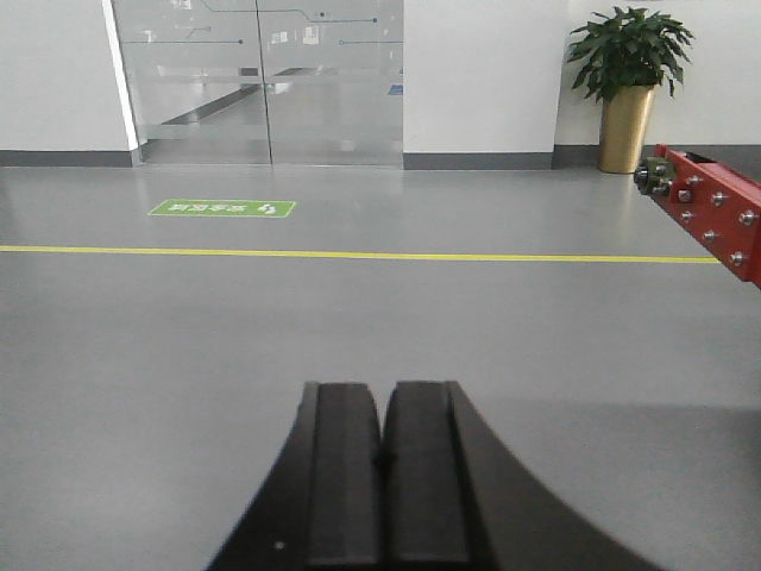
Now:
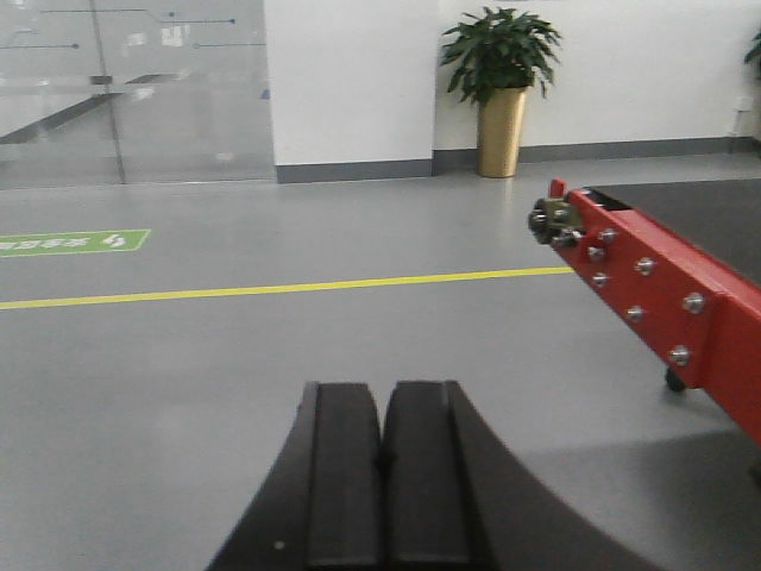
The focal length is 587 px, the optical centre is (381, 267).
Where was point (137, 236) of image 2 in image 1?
[286, 206]
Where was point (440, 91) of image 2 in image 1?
[565, 87]
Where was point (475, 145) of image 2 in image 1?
[597, 141]
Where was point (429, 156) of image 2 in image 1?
[551, 150]
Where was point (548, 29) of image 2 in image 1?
[680, 28]
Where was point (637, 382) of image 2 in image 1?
[732, 358]
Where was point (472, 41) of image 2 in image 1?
[600, 39]
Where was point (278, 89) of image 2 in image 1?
[410, 83]
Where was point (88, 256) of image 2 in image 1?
[244, 220]
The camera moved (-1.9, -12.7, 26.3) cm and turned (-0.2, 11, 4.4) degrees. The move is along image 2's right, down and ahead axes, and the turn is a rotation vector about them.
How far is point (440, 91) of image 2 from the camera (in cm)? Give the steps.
In image 1: (565, 87)
Lens distortion: small
With the camera's turn undone = (565, 87) rotated by (0.2, -11, -4.4) degrees = (433, 83)
Parallax in y = 83 - 91 = -8 px, too small to triangulate
Depth by eye ≈ 341.4 cm
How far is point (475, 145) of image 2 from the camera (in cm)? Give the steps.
In image 1: (597, 141)
Lens distortion: small
With the camera's turn undone = (597, 141) rotated by (0.2, -11, -4.4) degrees = (467, 134)
Parallax in y = 134 - 145 = -11 px
Pixels from centre = 134 - 267 = -133 px
Depth = (focal length * move down - pixels from centre * move ahead) / parallax = (587 * (-12.7) - (-133) * 26.3) / (-11) = (-7454.9 - (-3497.9)) / (-11) = -3957 / (-11) = 359.7 cm
